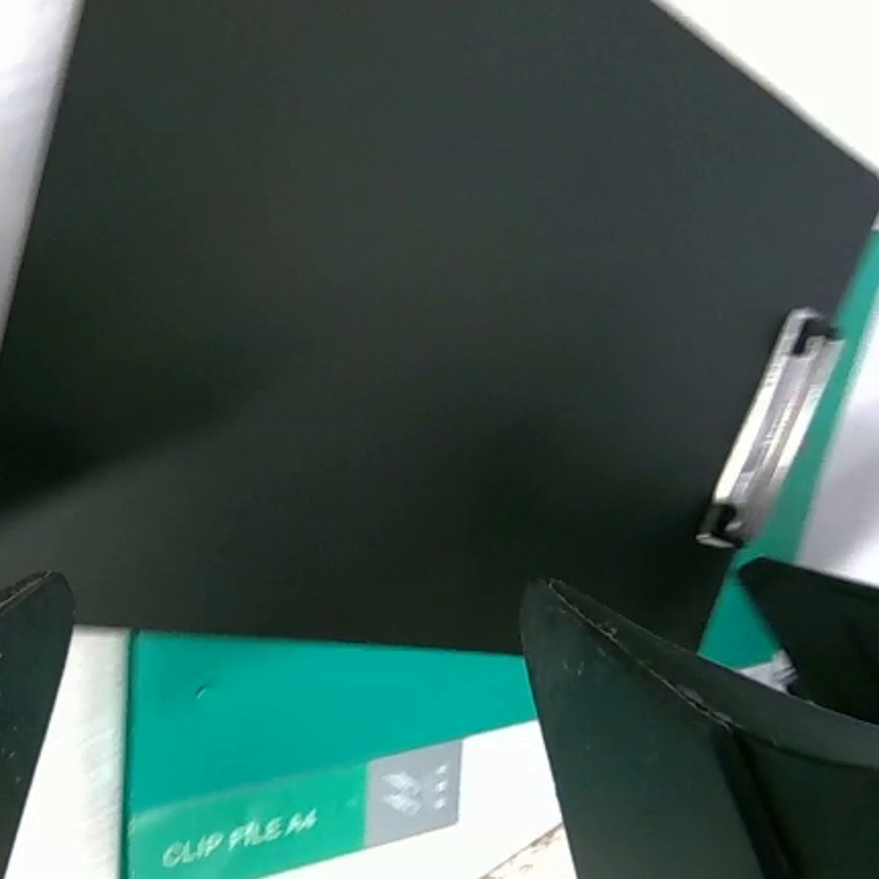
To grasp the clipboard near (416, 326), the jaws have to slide right.
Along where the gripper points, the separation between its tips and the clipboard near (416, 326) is 10.9 cm.
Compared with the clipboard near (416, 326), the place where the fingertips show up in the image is lower.
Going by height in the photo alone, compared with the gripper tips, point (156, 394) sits higher.
